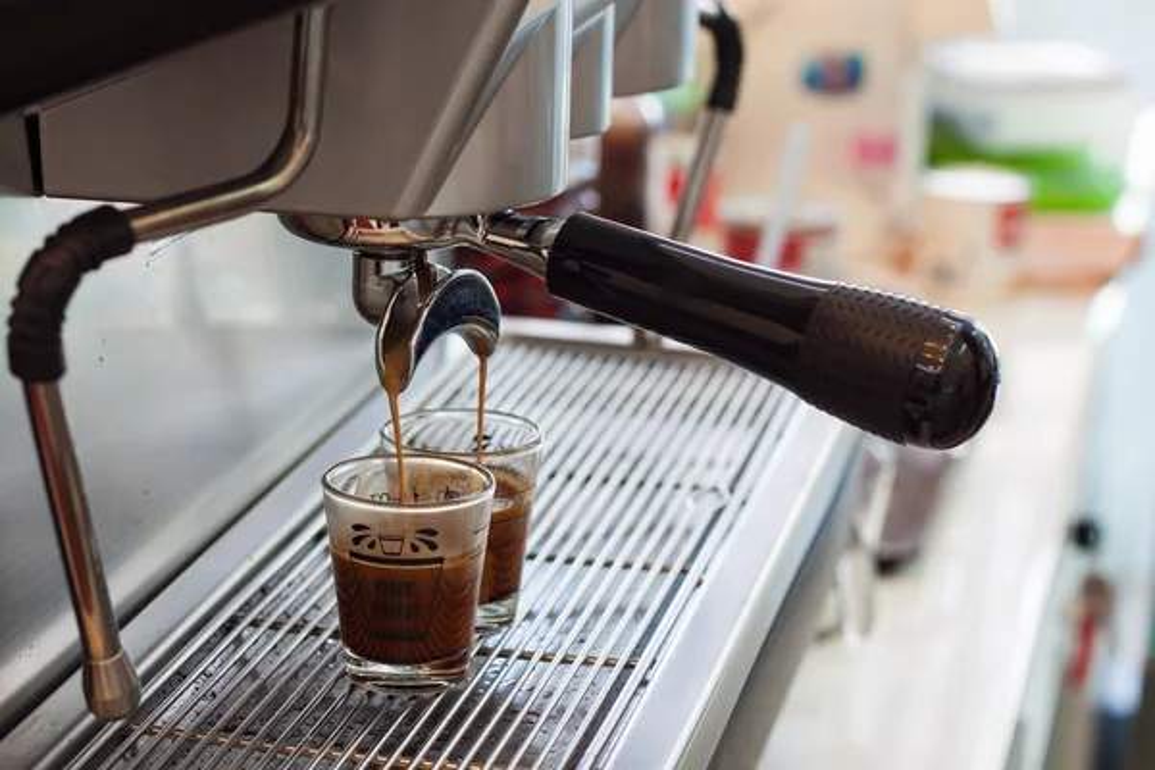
camera range to point <332, 264>:
940 mm.
the clear glass cup at <407, 566> range from camera:
680 mm.
Euclidean the second shot glass at <507, 501>–the clear glass cup at <407, 566>:
66 mm.
